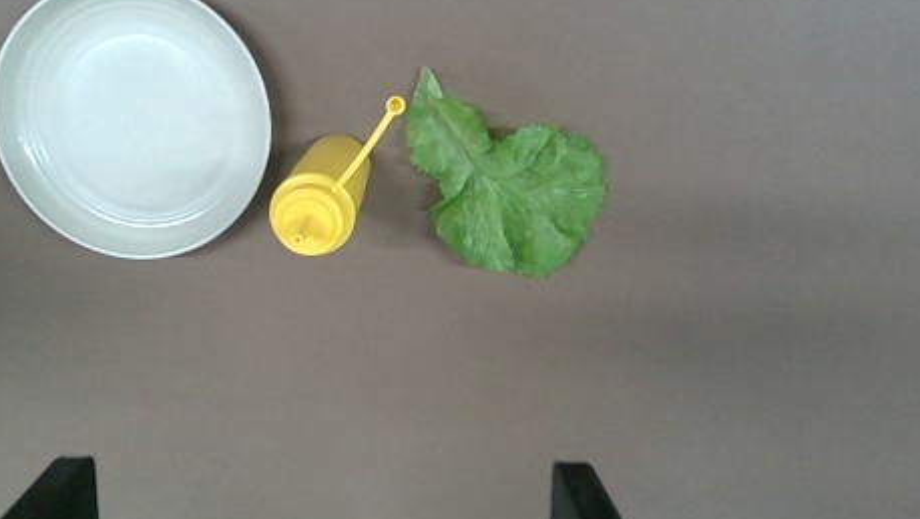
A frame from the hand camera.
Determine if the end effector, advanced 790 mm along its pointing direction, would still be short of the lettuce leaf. No.
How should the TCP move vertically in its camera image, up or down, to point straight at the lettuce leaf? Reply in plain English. From the wrist cam's viewpoint, getting the tool on the lettuce leaf means going up.
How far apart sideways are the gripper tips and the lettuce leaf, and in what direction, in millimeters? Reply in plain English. The left/right displacement of the lettuce leaf relative to the tool tip is 113 mm right.
